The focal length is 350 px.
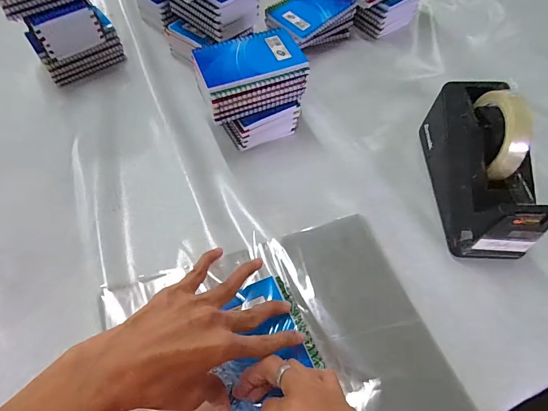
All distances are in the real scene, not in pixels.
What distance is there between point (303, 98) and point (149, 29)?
33.7cm

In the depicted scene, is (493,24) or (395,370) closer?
(395,370)

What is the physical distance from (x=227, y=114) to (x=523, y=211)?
1.111 feet

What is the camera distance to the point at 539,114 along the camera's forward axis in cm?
51.2

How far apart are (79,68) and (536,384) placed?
0.743 metres

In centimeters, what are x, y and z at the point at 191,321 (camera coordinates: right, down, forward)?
(-6.0, 8.3, 24.9)

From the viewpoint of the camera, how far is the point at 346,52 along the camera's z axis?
0.643m

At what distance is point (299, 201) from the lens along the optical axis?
1.564ft

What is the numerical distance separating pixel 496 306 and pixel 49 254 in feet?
1.731

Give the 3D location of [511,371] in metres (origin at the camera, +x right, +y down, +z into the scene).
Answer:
(0.239, 0.169, 0.383)

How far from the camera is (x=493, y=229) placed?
0.386m

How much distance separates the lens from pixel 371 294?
0.409m

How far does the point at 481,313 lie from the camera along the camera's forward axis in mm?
408

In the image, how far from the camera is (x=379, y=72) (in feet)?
2.028

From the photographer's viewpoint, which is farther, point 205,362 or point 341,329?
point 341,329

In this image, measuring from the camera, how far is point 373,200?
1.550 ft

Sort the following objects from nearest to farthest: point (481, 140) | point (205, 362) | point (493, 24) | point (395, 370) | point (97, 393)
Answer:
point (97, 393) < point (205, 362) < point (395, 370) < point (481, 140) < point (493, 24)

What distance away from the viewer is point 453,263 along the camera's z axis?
429mm

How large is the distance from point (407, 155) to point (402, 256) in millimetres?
162

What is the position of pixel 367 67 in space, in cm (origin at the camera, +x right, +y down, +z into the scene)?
(15.8, -23.6, 62.3)

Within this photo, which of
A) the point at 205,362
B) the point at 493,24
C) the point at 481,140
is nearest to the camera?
the point at 205,362

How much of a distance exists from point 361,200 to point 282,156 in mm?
129
